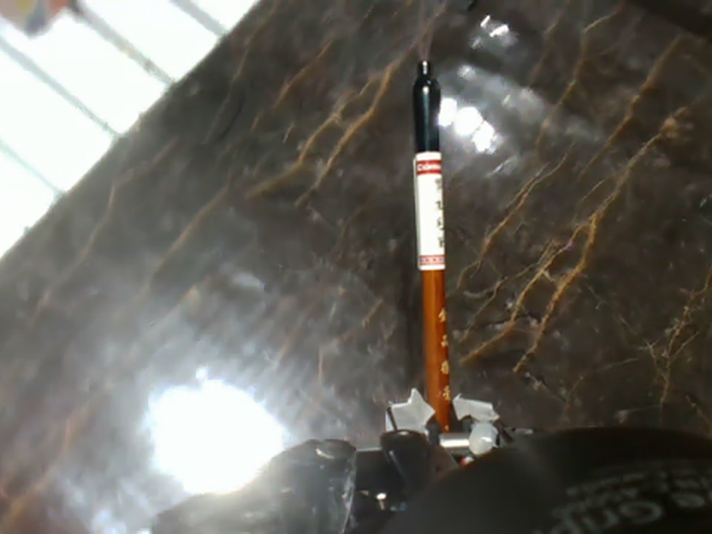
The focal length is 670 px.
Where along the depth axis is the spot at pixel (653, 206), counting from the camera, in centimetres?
About 39.5 cm.
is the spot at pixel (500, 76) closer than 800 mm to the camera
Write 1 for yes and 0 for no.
1
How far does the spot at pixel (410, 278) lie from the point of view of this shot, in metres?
About 0.367 m.
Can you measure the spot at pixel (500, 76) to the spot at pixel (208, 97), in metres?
About 0.175 m.
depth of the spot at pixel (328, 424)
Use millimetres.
About 338 mm.
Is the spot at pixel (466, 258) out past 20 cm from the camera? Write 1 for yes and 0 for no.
1
